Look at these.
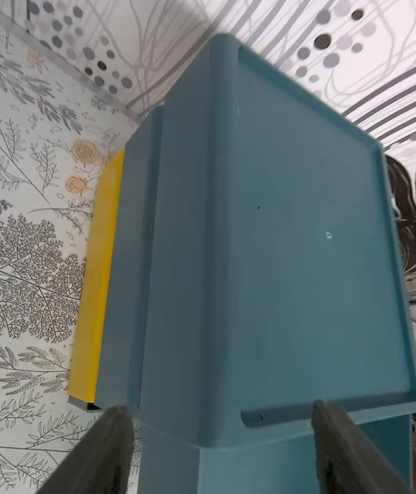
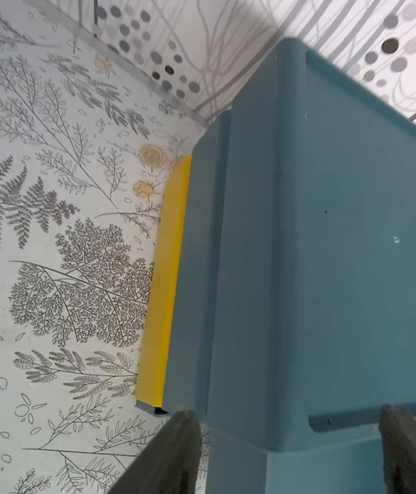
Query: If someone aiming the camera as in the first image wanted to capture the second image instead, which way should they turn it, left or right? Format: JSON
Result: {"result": "left"}
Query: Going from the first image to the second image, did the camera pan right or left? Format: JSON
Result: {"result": "left"}
